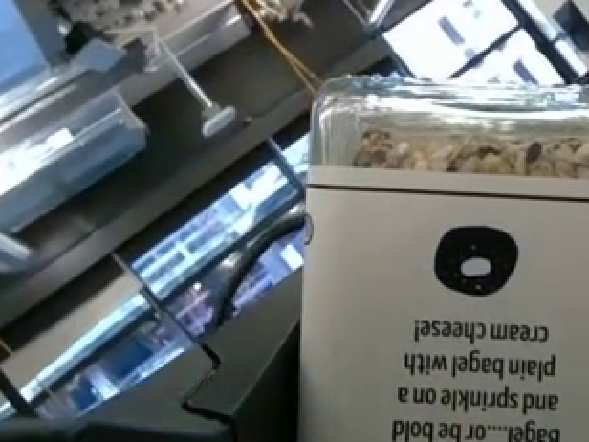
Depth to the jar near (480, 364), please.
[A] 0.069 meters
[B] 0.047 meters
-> A
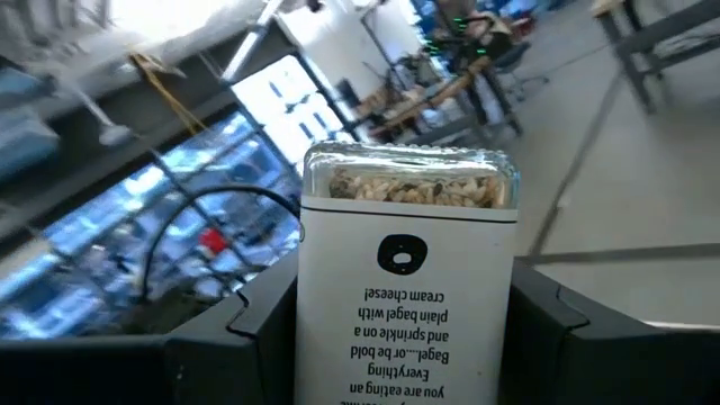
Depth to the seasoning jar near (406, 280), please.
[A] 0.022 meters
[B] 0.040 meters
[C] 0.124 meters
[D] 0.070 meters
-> D
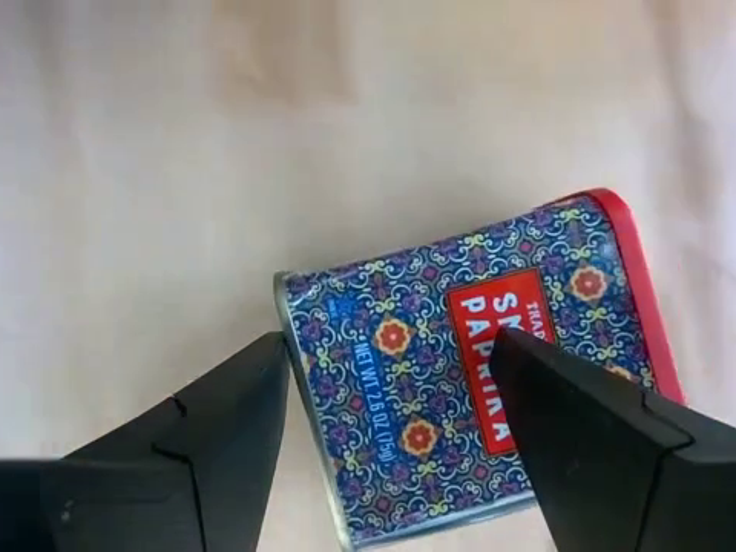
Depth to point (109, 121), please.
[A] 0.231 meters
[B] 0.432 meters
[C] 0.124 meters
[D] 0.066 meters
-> C
